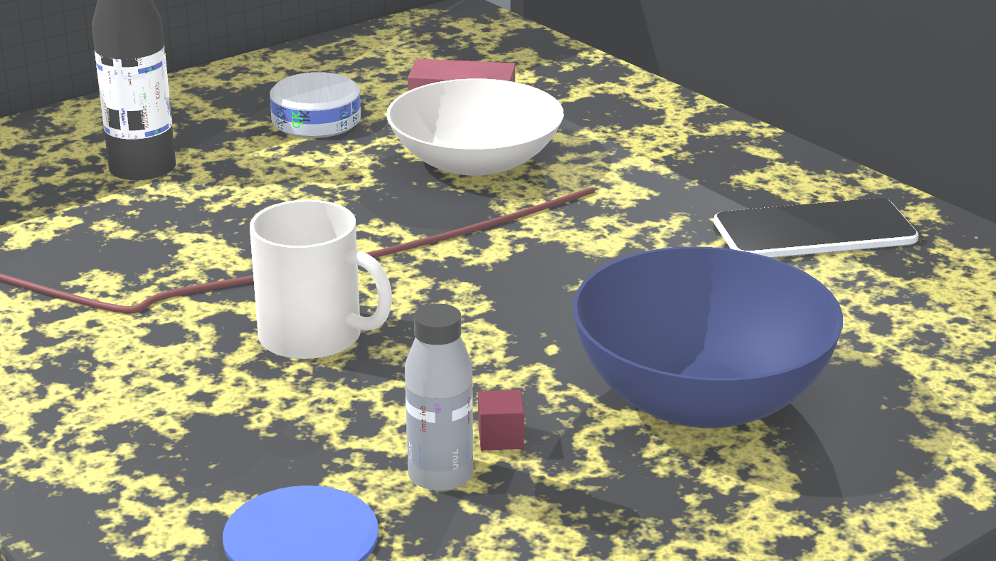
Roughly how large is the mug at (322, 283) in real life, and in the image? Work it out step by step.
Actual size ≈ 11.8 cm
Opposite edges: (316, 200), (328, 355)
Apparent size = sqrt((328 - 316)^2 + (355 - 200)^2) = 155 px
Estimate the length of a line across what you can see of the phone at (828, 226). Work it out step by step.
Actual size ≈ 16.0 cm
Opposite edges: (723, 236), (907, 220)
Apparent size = sqrt((907 - 723)^2 + (236 - 220)^2) = 185 px
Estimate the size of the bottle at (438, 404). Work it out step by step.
Actual size ≈ 12.6 cm
Opposite edges: (437, 303), (440, 490)
Apparent size = sqrt((440 - 437)^2 + (490 - 303)^2) = 187 px
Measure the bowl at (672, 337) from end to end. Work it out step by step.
Actual size ≈ 18.2 cm
Opposite edges: (579, 337), (839, 337)
Apparent size = 839 - 579 = 260 px
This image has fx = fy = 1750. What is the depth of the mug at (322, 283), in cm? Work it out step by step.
Depth = focal length * actual size / apparent size = 1750 * 11.8 / 155 = 133.2 cm
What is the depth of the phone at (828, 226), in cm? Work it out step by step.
Depth = focal length * actual size / apparent size = 1750 * 16.0 / 185 = 151.4 cm
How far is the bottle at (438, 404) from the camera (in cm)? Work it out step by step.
Depth = focal length * actual size / apparent size = 1750 * 12.6 / 187 = 117.9 cm
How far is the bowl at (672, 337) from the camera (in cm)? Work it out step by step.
Depth = focal length * actual size / apparent size = 1750 * 18.2 / 260 = 122.5 cm
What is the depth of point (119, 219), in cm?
149.0
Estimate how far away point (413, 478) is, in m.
1.152
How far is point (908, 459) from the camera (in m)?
1.177
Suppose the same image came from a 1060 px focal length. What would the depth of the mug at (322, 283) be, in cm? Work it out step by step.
Depth = focal length * actual size / apparent size = 1060 * 11.8 / 155 = 80.7 cm
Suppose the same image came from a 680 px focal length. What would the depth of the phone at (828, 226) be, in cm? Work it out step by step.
Depth = focal length * actual size / apparent size = 680 * 16.0 / 185 = 58.8 cm
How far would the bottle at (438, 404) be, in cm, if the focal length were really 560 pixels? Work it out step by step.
Depth = focal length * actual size / apparent size = 560 * 12.6 / 187 = 37.7 cm
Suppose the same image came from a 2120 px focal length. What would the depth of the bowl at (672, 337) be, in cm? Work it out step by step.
Depth = focal length * actual size / apparent size = 2120 * 18.2 / 260 = 148.4 cm
